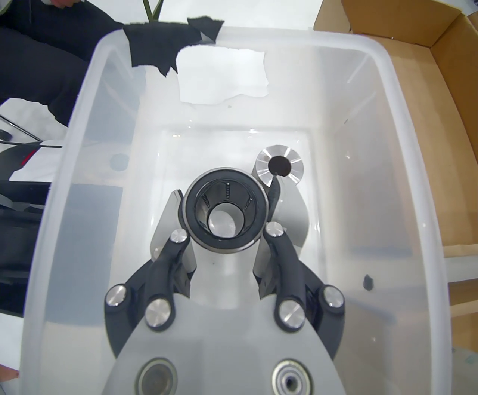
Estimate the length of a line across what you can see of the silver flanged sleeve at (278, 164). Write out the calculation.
True span ≈ 3.9 cm
Edges: (254, 167), (302, 162)
Apparent span = √((302 − 254)² + (167 − 162)²) = 48 px
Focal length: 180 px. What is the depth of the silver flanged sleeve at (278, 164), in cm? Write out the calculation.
Depth = focal length × true span ÷ apparent span = 180 × 3.9 ÷ 48 = 14.6 cm
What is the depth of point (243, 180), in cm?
11.2
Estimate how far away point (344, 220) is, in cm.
14.3
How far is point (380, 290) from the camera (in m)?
0.10
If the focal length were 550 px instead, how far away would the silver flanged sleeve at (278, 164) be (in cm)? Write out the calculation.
Depth = focal length × true span ÷ apparent span = 550 × 3.9 ÷ 48 = 44.7 cm
